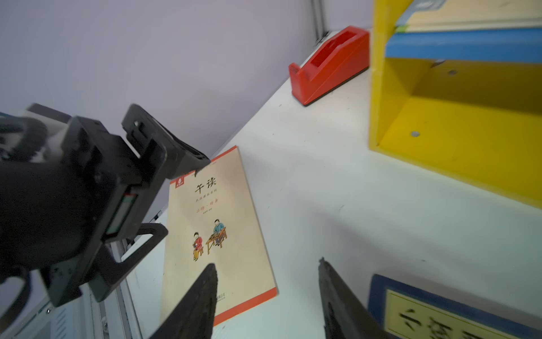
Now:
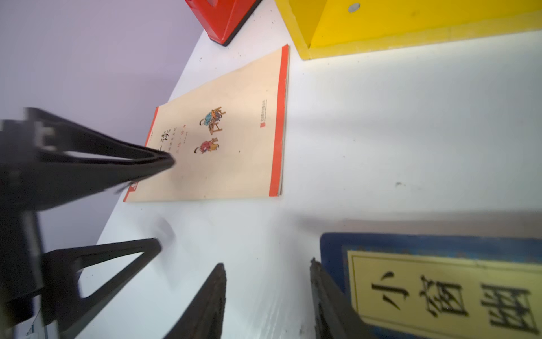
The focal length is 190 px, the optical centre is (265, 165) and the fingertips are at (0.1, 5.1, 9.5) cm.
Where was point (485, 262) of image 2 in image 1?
[468, 320]
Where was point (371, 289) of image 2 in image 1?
[399, 316]
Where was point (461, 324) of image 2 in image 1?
out of view
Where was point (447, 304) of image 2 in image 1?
[441, 336]
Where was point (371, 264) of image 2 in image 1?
[401, 301]
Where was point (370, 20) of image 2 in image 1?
[424, 148]
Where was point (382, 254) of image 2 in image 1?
[409, 298]
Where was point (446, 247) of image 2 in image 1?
[449, 305]
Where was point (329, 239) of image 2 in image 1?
[377, 278]
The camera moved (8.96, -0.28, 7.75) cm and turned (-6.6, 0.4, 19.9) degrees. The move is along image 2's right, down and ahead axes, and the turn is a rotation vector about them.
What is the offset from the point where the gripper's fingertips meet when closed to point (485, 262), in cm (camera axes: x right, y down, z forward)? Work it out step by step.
In image 1: (468, 320)
Lens distortion: small, but non-square pixels can throw off triangulation
Estimated depth ≈ 7.9 cm
Right of the camera ≈ 9.1 cm
Down from the camera ≈ 3.8 cm
From the fingertips = (right, down, depth) − fingertips = (9.1, 3.8, 7.9) − (0.1, 5.1, 9.5) = (9.0, -1.3, -1.6) cm
Between the fingers? no
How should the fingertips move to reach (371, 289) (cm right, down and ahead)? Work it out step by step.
In image 1: (399, 316)
Lens distortion: small, but non-square pixels can throw off triangulation
Estimated depth ≈ 9.2 cm
Right of the camera ≈ 5.2 cm
Down from the camera ≈ 5.6 cm
From the fingertips = (right, down, depth) − fingertips = (5.2, 5.6, 9.2) − (0.1, 5.1, 9.5) = (5.1, 0.5, -0.3) cm
Between the fingers? no
